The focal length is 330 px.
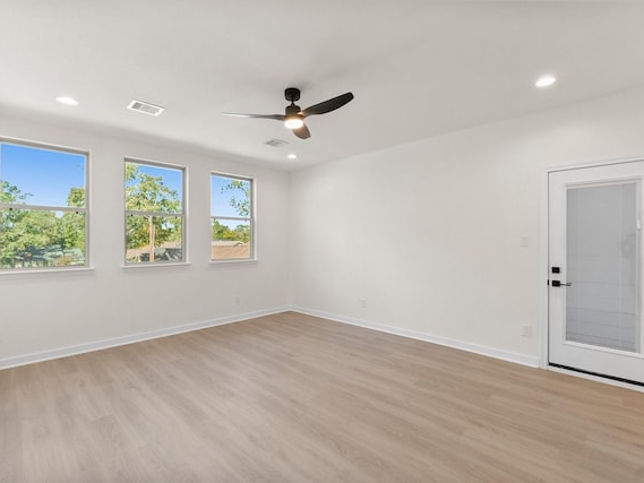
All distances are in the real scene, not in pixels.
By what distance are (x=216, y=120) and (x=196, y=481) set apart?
11.1 ft

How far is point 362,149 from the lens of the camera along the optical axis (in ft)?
16.5

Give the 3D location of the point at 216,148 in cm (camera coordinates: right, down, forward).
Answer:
(-159, -139, 484)

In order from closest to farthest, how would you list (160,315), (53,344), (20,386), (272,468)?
(272,468)
(20,386)
(53,344)
(160,315)

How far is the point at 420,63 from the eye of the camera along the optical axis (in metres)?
2.62

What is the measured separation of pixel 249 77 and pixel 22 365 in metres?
3.93

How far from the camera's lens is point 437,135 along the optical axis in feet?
14.5

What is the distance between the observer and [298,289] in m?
6.37

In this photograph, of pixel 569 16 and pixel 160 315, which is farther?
pixel 160 315

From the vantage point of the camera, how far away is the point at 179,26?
2103 millimetres

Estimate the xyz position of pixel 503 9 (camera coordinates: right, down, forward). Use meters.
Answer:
(1.10, -1.42, 2.04)

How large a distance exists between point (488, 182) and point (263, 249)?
385cm

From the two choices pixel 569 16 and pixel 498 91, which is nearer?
pixel 569 16

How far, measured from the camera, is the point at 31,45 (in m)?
2.24

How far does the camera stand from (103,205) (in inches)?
163

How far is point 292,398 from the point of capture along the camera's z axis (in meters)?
2.85

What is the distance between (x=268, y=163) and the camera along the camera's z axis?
580cm

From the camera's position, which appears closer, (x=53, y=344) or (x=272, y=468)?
(x=272, y=468)

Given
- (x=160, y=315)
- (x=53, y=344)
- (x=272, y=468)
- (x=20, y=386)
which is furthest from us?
(x=160, y=315)

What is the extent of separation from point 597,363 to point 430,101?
10.2ft

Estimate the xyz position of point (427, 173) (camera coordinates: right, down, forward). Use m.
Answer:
(1.44, -0.94, 4.55)

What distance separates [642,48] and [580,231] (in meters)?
1.67

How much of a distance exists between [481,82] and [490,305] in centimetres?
250
